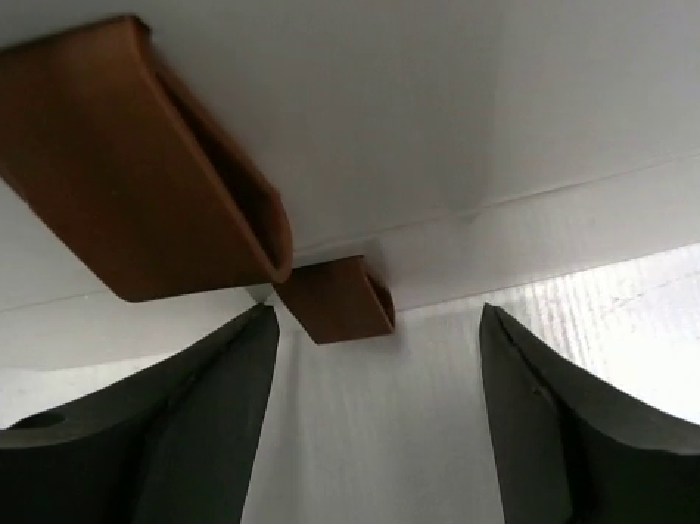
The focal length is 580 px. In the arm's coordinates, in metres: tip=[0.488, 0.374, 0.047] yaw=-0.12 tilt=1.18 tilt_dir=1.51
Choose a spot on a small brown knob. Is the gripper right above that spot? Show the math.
Small brown knob: pixel (338, 299)
Spot straight below the gripper: (376, 320)
Error right in the picture ≈ -0.006 m
Error up in the picture ≈ 0.001 m
Picture right, in the arm's axes = (cos(yaw), sin(yaw)) = (cos(-0.12), sin(-0.12)) = (0.993, -0.120)
Picture up, in the arm's axes = (-sin(yaw), cos(yaw)) = (0.120, 0.993)
Move = error right × picture right + error up × picture up = -0.006 × (0.993, -0.120) + 0.001 × (0.120, 0.993) = (-0.006, 0.002) m
New position = tip + move = (0.488, 0.374) + (-0.006, 0.002) = (0.482, 0.376) m
Distance to move = √((-0.006)² + 0.002²) = 0.006 m
Lined up (within 0.02 m)? 0.006 < 0.02, so yes
